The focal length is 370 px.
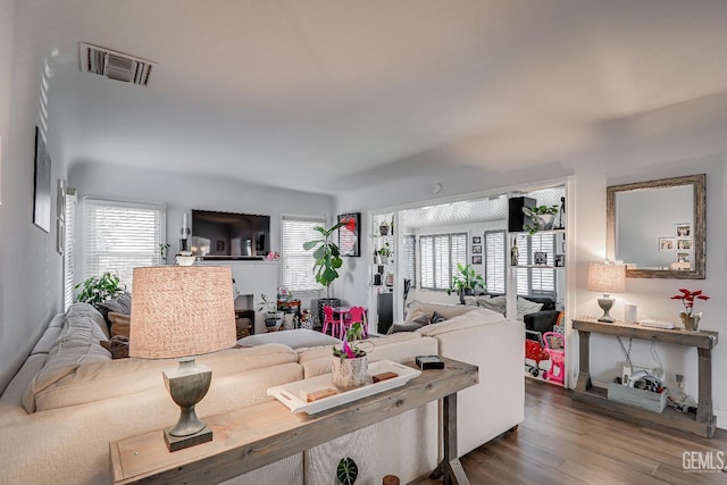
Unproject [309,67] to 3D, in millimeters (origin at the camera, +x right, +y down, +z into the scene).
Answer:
(-340, -1102, 2336)

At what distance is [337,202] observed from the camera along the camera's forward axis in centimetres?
685

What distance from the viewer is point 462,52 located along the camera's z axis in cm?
216

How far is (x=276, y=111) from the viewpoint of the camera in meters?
3.04

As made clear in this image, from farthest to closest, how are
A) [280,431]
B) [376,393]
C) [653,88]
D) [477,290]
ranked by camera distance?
[477,290] → [653,88] → [376,393] → [280,431]

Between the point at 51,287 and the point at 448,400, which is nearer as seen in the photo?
the point at 448,400

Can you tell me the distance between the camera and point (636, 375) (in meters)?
3.11

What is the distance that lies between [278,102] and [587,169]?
2.96 metres

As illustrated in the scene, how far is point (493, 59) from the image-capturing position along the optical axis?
7.34 feet

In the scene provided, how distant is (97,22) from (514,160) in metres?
3.76

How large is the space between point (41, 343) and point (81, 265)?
10.1 feet

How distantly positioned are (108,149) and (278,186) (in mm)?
2466

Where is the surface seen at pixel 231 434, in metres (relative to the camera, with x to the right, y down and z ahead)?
(-0.45, 0.65, 1.26)

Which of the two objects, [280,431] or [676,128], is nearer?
[280,431]

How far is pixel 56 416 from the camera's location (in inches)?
46.5

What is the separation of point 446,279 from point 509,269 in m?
4.39

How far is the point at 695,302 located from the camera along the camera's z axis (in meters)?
3.01

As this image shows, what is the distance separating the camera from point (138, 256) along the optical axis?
4910 millimetres

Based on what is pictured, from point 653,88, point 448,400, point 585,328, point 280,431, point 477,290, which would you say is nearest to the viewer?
point 280,431

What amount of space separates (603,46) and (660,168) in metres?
1.70

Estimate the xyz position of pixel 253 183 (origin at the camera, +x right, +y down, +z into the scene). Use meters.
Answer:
(-1.70, -0.92, 5.77)

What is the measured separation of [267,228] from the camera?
19.9ft

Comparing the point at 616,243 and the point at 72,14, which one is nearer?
the point at 72,14
